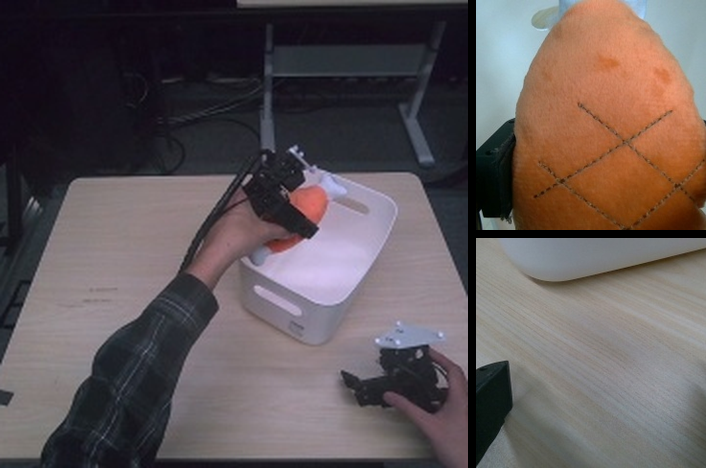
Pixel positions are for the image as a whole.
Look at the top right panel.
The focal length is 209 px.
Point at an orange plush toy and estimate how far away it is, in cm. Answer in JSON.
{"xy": [609, 133], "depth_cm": 6.5}
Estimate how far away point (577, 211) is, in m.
0.065
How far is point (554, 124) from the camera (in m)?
0.066
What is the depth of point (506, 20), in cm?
18.5
